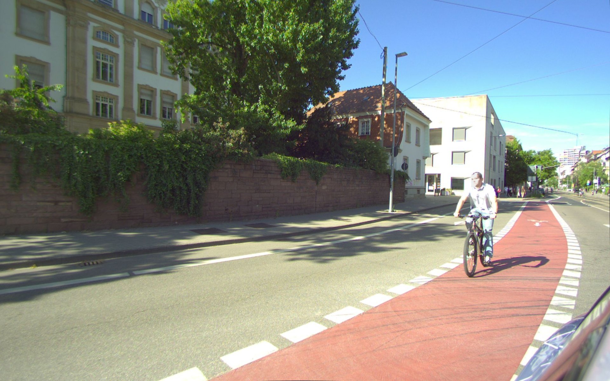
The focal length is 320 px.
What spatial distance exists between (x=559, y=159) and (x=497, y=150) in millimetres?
43489

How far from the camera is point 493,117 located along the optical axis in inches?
1963

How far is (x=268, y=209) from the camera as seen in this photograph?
13.1 metres

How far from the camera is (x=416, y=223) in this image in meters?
13.1

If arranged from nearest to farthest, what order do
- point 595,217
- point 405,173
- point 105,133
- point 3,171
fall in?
point 3,171
point 105,133
point 595,217
point 405,173

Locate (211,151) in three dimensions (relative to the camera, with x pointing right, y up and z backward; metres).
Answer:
(-3.14, 1.18, -11.04)

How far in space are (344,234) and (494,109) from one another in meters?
49.3

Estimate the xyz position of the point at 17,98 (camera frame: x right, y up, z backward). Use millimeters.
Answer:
(-9069, 2708, -10096)

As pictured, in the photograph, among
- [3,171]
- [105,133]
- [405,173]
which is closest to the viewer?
[3,171]

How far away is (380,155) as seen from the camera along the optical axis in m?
20.9

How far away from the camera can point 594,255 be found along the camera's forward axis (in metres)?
7.22

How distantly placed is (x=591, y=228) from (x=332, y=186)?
10.6m

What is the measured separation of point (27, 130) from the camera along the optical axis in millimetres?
8603

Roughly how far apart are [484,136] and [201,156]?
43379mm

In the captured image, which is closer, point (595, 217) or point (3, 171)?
point (3, 171)

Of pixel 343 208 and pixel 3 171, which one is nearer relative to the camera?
pixel 3 171

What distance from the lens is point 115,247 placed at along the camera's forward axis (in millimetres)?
7222

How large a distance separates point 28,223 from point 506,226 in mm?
15612

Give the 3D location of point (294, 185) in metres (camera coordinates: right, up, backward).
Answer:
(-0.31, 0.07, -14.24)

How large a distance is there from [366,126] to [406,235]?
66.5 feet

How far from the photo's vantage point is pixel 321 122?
20.5 m

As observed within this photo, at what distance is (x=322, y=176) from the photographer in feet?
52.7

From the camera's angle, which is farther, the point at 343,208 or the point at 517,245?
the point at 343,208
